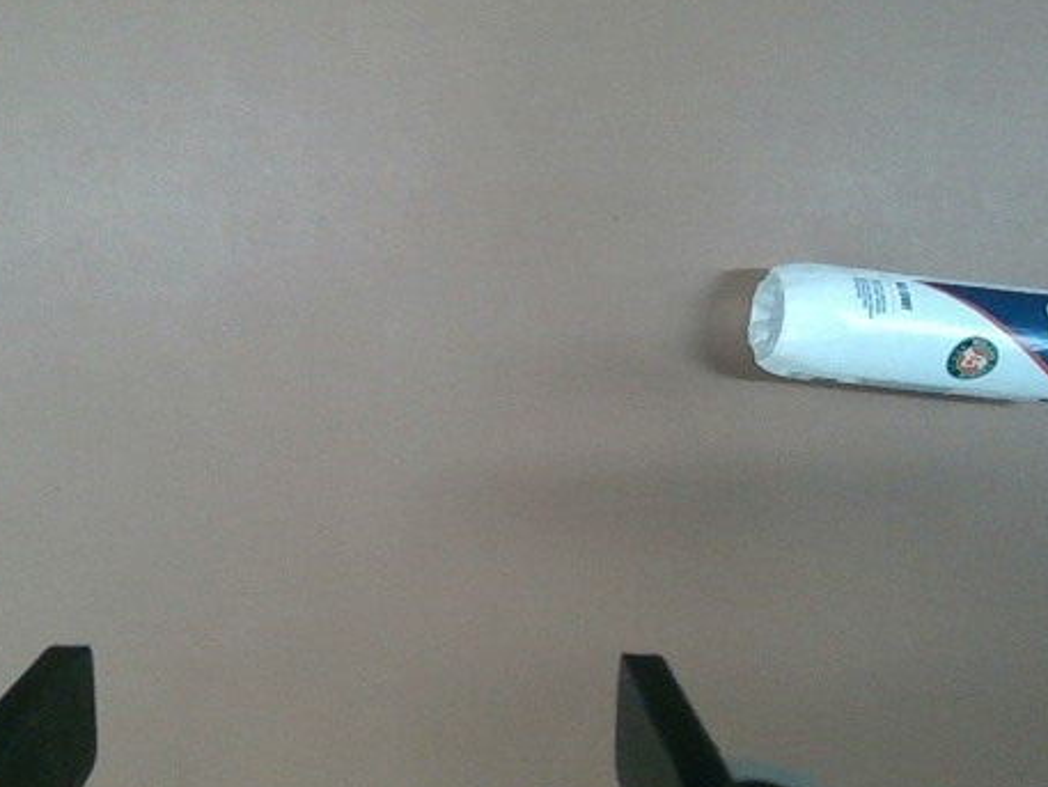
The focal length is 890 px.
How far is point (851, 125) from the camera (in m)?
0.604
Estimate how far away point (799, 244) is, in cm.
61.3
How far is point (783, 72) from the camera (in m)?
0.601
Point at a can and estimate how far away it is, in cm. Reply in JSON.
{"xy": [826, 322], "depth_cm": 54.6}
